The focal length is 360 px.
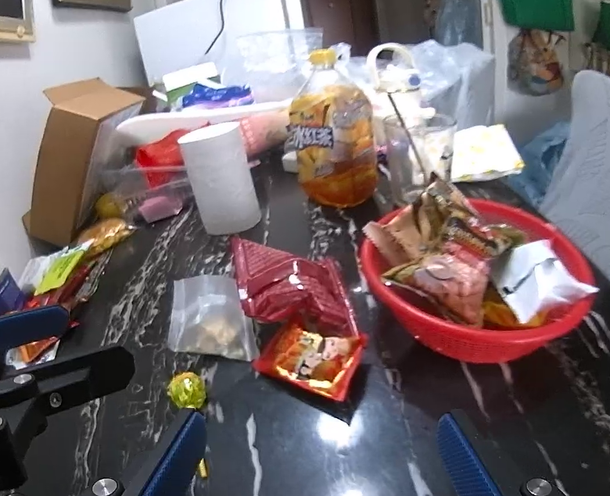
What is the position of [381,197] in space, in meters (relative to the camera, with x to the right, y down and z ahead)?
(0.099, -0.067, 0.459)

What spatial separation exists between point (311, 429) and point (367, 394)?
45 mm

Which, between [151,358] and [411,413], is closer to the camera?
[411,413]

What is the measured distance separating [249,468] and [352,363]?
0.10 metres

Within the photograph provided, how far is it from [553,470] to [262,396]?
20.2 cm

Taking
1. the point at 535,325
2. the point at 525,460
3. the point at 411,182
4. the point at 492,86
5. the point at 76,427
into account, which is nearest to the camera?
the point at 525,460

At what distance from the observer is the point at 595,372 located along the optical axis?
0.627ft

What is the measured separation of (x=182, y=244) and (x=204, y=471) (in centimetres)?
31.1

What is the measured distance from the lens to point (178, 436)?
0.10m

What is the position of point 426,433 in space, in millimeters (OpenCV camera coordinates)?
(74, 111, 188)

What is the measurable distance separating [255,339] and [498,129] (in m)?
0.45

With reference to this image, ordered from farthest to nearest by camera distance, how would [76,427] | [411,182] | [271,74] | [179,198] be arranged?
[271,74]
[179,198]
[411,182]
[76,427]

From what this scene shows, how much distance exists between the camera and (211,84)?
64.3 cm

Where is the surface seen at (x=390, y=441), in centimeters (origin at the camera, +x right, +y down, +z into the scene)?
(5.1, 11.5, 18.8)

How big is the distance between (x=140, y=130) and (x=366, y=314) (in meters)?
0.48

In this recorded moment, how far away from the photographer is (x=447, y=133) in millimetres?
355

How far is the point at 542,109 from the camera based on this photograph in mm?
1610

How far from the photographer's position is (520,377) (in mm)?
206

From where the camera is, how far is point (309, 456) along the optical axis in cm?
18.8

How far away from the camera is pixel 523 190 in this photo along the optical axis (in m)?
1.49

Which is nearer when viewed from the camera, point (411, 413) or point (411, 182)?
point (411, 413)

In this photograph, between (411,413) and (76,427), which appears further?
(76,427)

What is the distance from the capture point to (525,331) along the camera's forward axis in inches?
6.71
